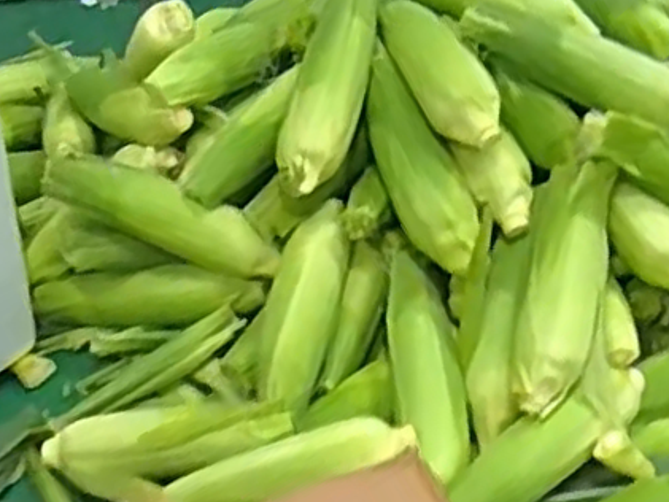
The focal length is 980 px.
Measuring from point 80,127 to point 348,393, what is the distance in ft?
1.29

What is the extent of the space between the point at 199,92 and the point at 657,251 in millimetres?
421

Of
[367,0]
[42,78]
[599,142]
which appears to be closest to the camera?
[599,142]

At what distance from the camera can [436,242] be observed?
81.2cm

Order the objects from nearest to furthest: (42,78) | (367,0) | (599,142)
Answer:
(599,142) → (367,0) → (42,78)

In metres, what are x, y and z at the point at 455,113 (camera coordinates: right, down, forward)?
(0.101, -0.114, 0.819)

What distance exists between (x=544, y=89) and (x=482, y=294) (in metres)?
0.20

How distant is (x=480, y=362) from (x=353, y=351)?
11.5 cm

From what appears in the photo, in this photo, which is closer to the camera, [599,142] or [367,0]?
[599,142]

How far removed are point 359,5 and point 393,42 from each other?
2.01 inches

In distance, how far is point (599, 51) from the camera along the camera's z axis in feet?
2.75

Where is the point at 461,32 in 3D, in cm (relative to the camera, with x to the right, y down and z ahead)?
(11.3, -19.4, 87.6)

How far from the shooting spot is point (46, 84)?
112.1cm

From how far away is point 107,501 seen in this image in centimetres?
75.2

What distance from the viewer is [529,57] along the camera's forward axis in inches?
33.78

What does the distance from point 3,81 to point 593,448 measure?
76.0 centimetres

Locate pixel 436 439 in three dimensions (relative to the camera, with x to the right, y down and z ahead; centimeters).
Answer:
(7.9, 14.7, 76.5)

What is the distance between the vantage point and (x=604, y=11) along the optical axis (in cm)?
90.2

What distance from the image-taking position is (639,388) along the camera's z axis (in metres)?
0.80

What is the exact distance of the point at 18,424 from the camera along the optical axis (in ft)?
2.62

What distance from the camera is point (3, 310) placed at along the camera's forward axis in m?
0.80

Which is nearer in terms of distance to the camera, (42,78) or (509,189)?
(509,189)
